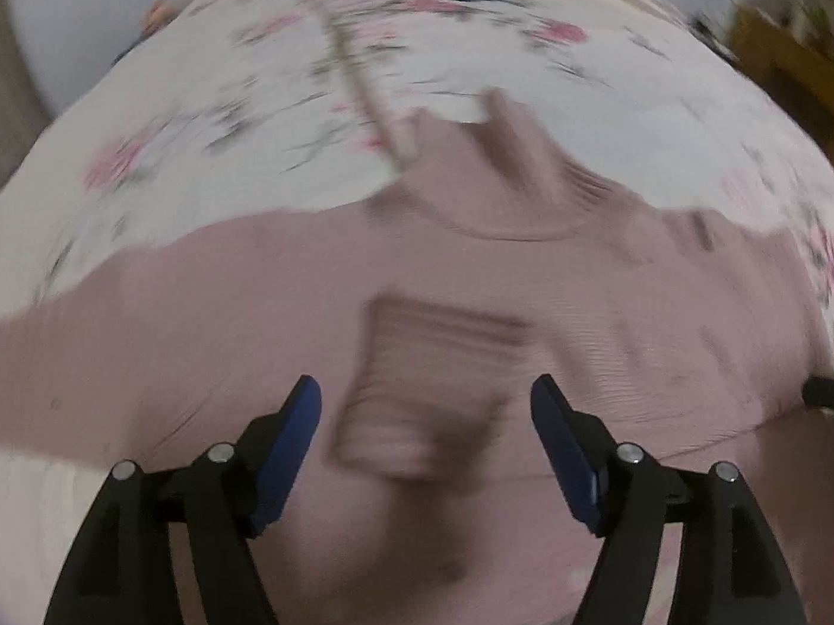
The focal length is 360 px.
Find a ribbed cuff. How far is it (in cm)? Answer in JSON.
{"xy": [424, 394], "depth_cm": 16.8}
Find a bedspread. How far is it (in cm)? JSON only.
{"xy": [245, 109], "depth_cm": 33.1}
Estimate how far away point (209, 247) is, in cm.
20.2
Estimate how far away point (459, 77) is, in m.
0.38
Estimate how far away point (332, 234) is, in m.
0.22
